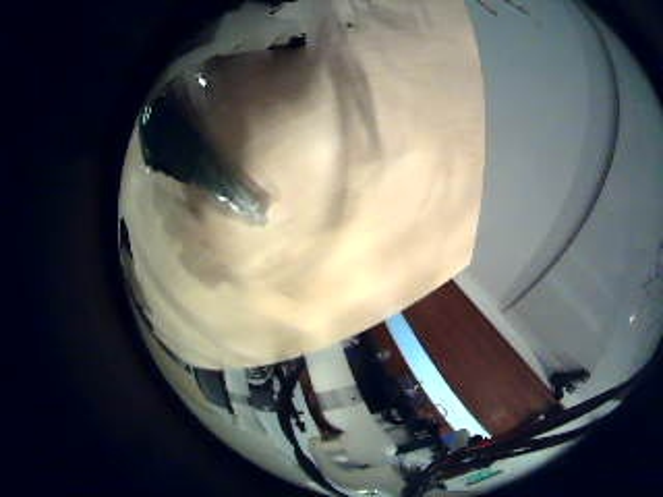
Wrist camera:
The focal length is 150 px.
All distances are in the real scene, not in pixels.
Q: So how far is the spot at (363, 326) from the spot at (349, 121)? Round it.
A: I get 27 cm.
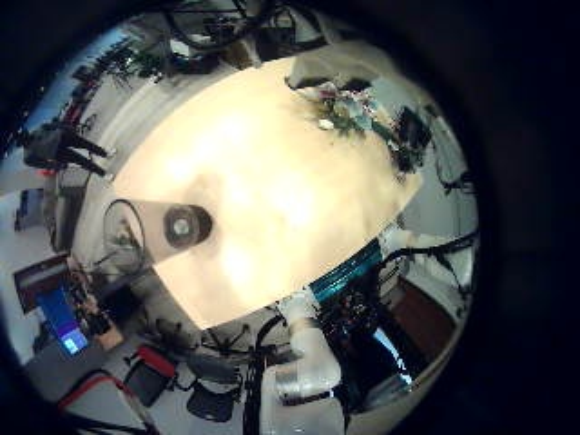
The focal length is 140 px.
Q: So how far is the spot at (227, 334) from the spot at (147, 138)? Round it.
A: I get 182 cm.
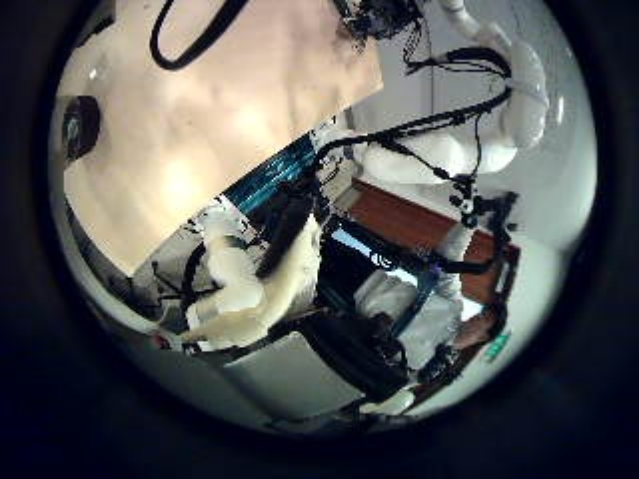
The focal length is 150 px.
Q: So how far is the spot at (218, 136) from the spot at (198, 112)? Round it.
A: I get 7 cm.
